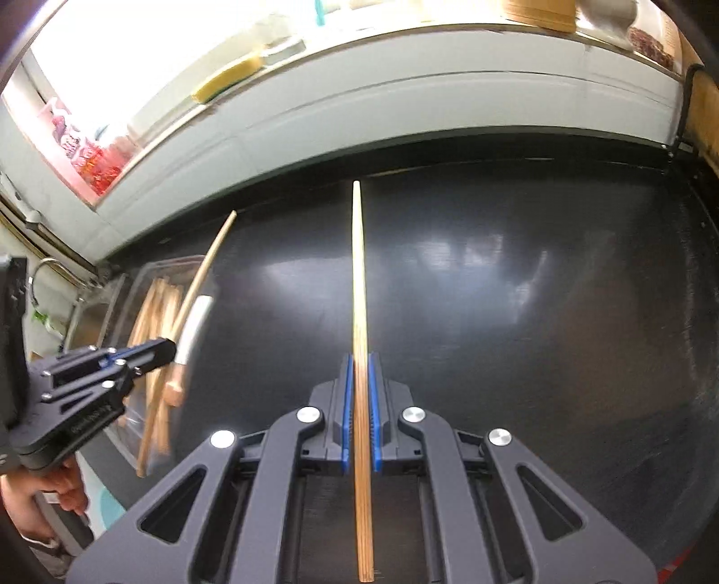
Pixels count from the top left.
(1) For pixel (457, 453) and pixel (385, 300), whose distance to the camera is larger?
Solution: pixel (385, 300)
(2) Compare the depth of pixel (477, 224) and pixel (410, 488); which is closer to the camera?
Solution: pixel (410, 488)
(3) Does pixel (168, 461) fall at a range of less than 40 centimetres from the camera? Write 1 for yes and 0 for no.
Solution: 1
(4) distance from pixel (168, 461) to pixel (410, 488) in cm? A rough figure will do. Write numbers in words.
Solution: twenty-seven centimetres
